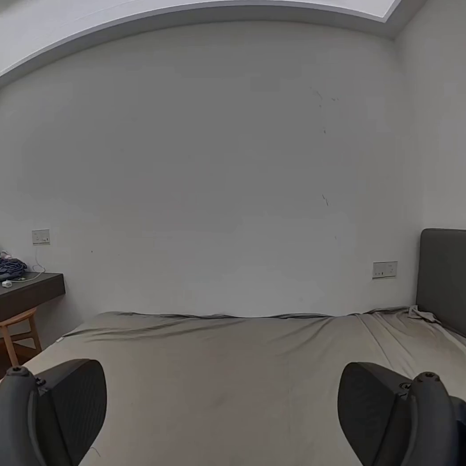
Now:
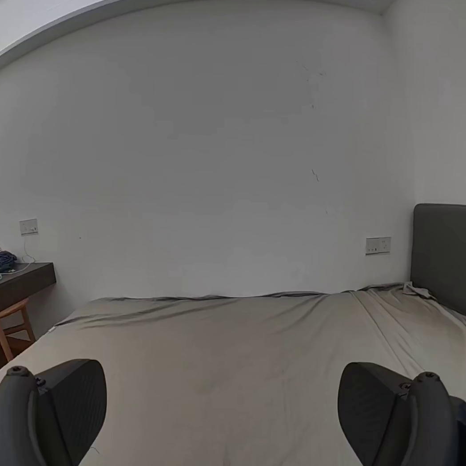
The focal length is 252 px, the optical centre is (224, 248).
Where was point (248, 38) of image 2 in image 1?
[263, 62]
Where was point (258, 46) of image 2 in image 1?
[273, 70]
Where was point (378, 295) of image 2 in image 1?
[383, 319]
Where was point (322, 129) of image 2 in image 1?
[333, 154]
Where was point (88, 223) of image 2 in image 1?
[100, 237]
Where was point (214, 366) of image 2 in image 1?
[221, 384]
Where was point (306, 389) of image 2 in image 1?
[310, 409]
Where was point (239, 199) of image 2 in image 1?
[250, 221]
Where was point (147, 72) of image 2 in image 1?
[164, 91]
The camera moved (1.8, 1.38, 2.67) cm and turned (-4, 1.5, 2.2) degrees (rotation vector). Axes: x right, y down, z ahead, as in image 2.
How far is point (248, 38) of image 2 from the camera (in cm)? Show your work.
In image 1: (263, 62)
Lens distortion: too large to triangulate
Estimated depth ≈ 112.2 cm
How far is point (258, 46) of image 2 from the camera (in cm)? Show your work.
In image 1: (273, 70)
Lens distortion: too large to triangulate
Estimated depth ≈ 113.1 cm
